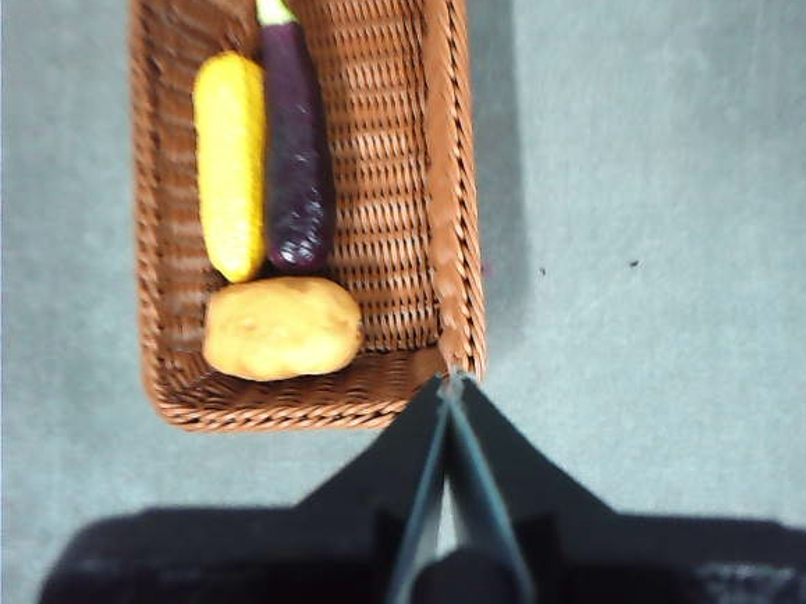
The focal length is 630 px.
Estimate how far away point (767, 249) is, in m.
0.355
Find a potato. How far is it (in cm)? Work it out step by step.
Position in the image: (281, 327)
Opposite edges: (205, 329), (361, 329)
Size in pixels = 361 − 205 = 156 px
Real size ≈ 8.2 cm
Distance = focal length × real size ÷ size in pixels = 630 × 8.2 ÷ 156 = 33.1 cm
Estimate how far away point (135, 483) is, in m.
0.408
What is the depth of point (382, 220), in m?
0.385
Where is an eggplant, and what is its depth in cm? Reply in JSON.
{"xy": [293, 145], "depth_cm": 34.7}
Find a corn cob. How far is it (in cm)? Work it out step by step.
Position in the image: (233, 166)
Opposite edges: (226, 52), (237, 281)
Size in pixels = √((237 − 226)² + (281 − 52)²) = 229 px
Real size ≈ 12.9 cm
Distance = focal length × real size ÷ size in pixels = 630 × 12.9 ÷ 229 = 35.5 cm
